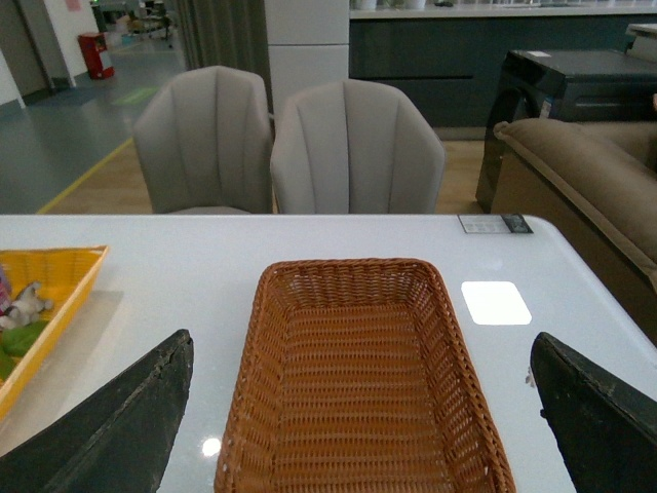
The distance from the camera to the spot at pixel column 388, row 159 is 44.2 inches.
The distance from the camera to the basket seen at column 359, row 379 is 19.0 inches.
The z-distance from the camera to the spot at pixel column 200, row 89 is 52.8 inches.
